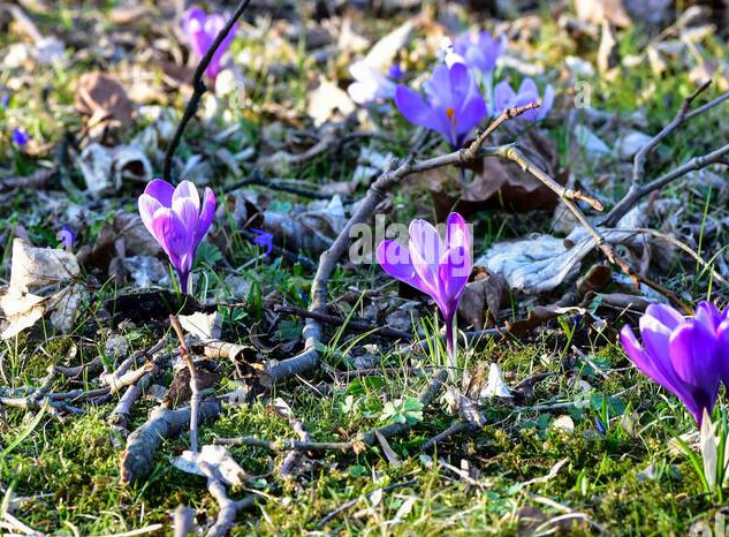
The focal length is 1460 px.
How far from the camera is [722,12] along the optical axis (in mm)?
4785

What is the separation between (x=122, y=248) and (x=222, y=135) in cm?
82

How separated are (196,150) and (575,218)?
3.93 feet

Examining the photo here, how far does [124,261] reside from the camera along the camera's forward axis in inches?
133

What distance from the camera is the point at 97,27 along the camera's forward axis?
16.2ft

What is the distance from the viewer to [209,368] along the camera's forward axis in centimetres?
300

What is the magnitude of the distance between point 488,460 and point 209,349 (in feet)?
2.18

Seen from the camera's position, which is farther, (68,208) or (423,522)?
(68,208)

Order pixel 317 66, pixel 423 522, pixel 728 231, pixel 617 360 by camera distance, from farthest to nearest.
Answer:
pixel 317 66 → pixel 728 231 → pixel 617 360 → pixel 423 522

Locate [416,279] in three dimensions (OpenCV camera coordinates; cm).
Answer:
(10, 2, 294)

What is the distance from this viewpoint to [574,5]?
493cm

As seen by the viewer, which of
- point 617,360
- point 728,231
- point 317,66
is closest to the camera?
point 617,360

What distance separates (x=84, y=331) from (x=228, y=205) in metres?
0.65

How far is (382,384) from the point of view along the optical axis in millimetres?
2974

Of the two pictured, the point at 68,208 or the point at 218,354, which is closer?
the point at 218,354

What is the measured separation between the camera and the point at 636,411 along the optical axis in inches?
111

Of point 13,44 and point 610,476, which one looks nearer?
point 610,476

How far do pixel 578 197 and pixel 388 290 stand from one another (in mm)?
794

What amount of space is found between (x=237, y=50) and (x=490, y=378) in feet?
6.93

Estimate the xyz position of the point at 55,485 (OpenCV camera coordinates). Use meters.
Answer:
(-0.57, 0.40, 2.69)

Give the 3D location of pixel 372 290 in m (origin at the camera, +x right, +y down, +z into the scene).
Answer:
(0.02, 0.05, 3.36)

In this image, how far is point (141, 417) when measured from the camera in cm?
288

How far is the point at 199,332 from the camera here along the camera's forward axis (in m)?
3.05
